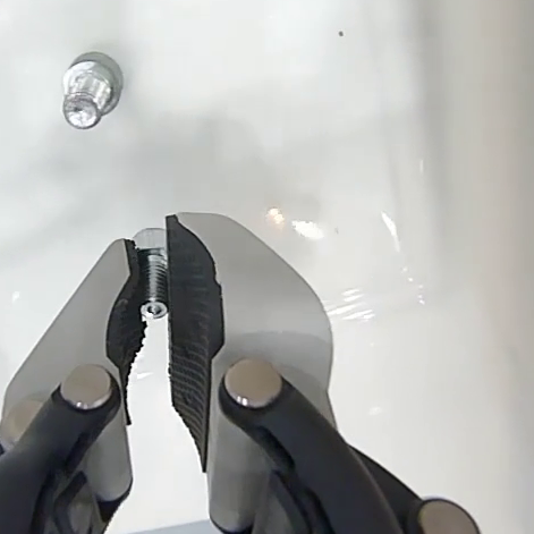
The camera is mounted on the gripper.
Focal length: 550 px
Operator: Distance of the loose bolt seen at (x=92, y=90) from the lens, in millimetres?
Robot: 117
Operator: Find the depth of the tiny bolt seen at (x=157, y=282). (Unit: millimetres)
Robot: 124
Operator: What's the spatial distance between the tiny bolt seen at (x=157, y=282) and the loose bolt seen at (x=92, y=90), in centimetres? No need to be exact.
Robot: 4
